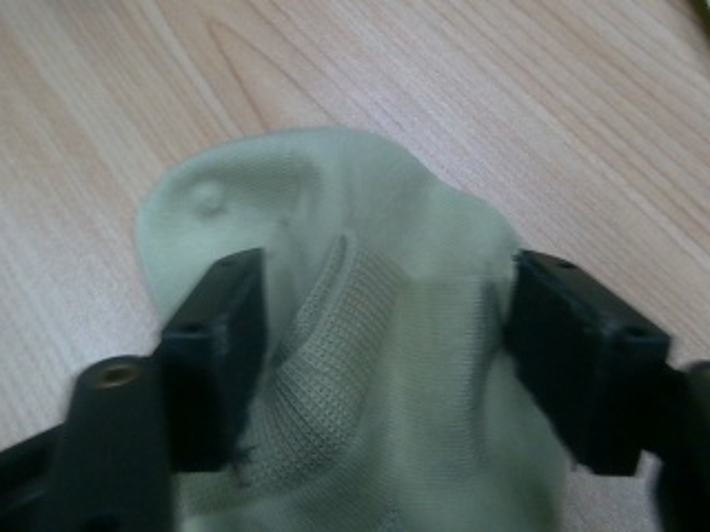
In this picture, how far from the camera is the spot at pixel column 25, row 311? Answer in a sentence. It's about 10.8 cm away.
What is the depth value of the spot at pixel column 140, row 156? Tell me briefly. Approximately 12.1 cm.
dist the spot at pixel column 25, row 311 to the spot at pixel column 546, row 329? Tell me briefly. approx 11.1 cm
depth of the spot at pixel column 546, row 329
Answer in a sentence. The spot at pixel column 546, row 329 sits about 8.1 cm away.
Which of the spot at pixel column 338, row 167 or the spot at pixel column 518, row 91 is the shorter distance from the camera? Answer in a sentence. I'd say the spot at pixel column 338, row 167.
